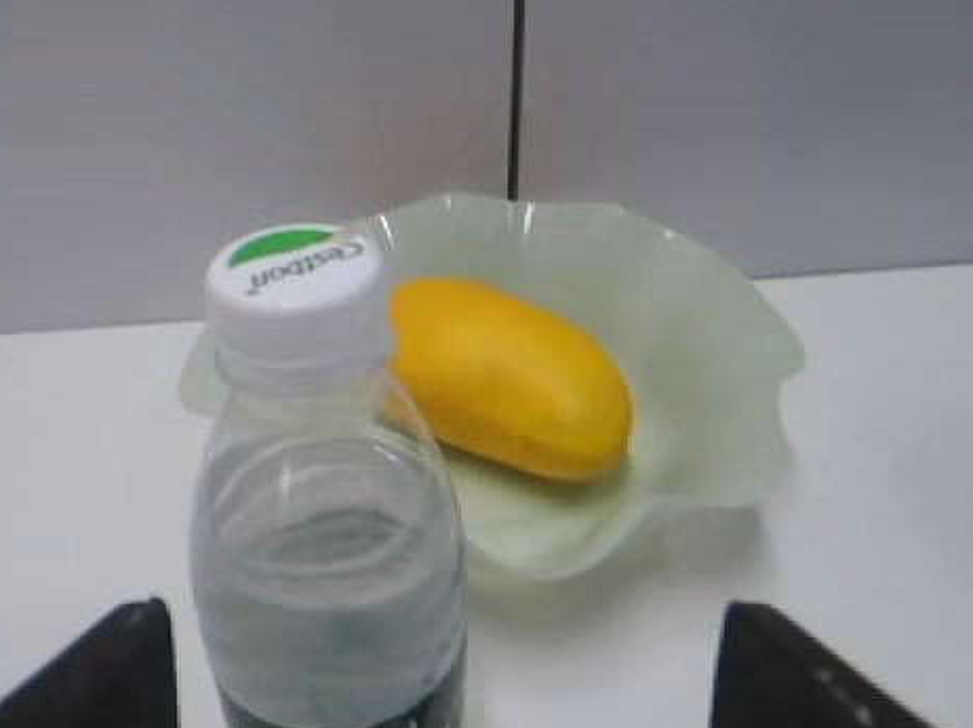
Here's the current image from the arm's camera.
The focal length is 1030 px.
Prompt: What's the approach distance from the fingertips to the mango @ (x=512, y=383)? [cm] Roughly is fine.
Response: about 23 centimeters

Prompt: Does the mango @ (x=512, y=383) lie left or right of the jaws?
Response: right

